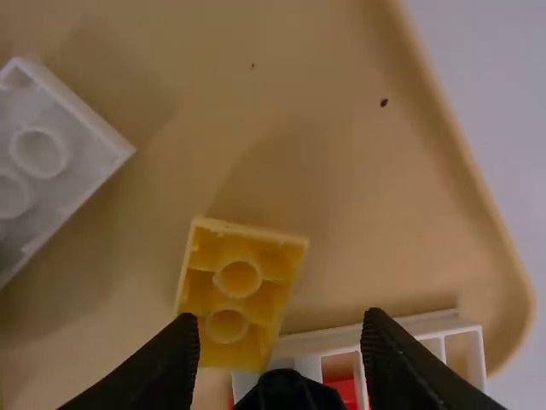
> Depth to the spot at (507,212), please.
12.8 centimeters
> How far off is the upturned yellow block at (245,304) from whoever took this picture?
9.8 centimeters
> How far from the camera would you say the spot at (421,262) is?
12.5 centimeters
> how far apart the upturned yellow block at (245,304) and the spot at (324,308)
4.1 centimeters
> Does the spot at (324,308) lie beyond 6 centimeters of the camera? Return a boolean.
True
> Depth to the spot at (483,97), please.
11.0 centimeters
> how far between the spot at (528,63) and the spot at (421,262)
7.6 centimeters
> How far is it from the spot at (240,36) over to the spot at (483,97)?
8.2 centimeters
